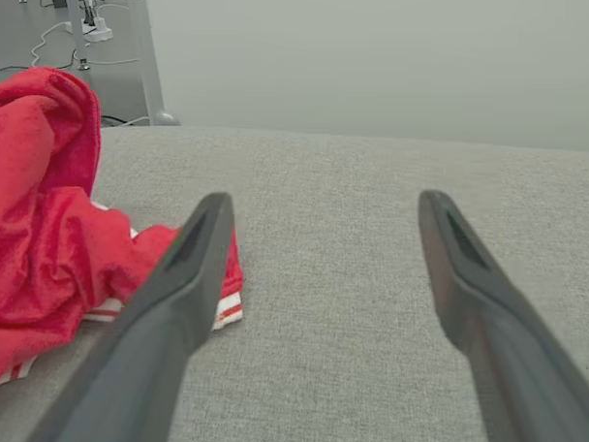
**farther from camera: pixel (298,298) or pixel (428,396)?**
pixel (298,298)

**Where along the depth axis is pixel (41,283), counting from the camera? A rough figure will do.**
24 cm

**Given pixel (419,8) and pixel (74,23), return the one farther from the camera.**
pixel (74,23)

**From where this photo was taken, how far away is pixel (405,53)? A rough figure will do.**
62 cm

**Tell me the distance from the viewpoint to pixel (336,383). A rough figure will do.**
25 cm

